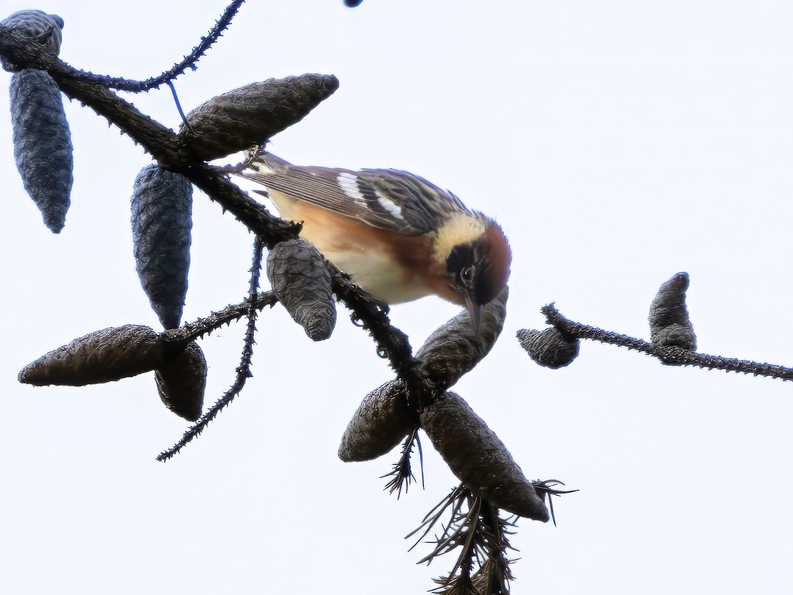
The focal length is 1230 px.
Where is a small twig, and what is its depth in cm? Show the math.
Position in the image: (219, 318)
Edges: (165, 340), (274, 296)
Span in pixels = sqrt((274 - 165)^2 + (340 - 296)^2) = 118 px
True span: about 3.5 cm
Depth = focal length * true span / span in pixels = 1230 * 3.5 / 118 = 36.5 cm
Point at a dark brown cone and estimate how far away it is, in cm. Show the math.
Position in the image: (162, 239)
Edges: (155, 163), (166, 328)
Span in pixels = sqrt((166 - 155)^2 + (328 - 163)^2) = 165 px
True span: about 4.6 cm
Depth = focal length * true span / span in pixels = 1230 * 4.6 / 165 = 34.3 cm
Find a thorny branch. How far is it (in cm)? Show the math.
Position in the image: (241, 367)
Edges: (163, 461), (263, 245)
Span in pixels = sqrt((263 - 163)^2 + (461 - 245)^2) = 238 px
True span: about 7.0 cm
Depth = focal length * true span / span in pixels = 1230 * 7.0 / 238 = 36.2 cm
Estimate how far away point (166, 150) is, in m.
0.335
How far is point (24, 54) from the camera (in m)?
0.324
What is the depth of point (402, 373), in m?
0.392
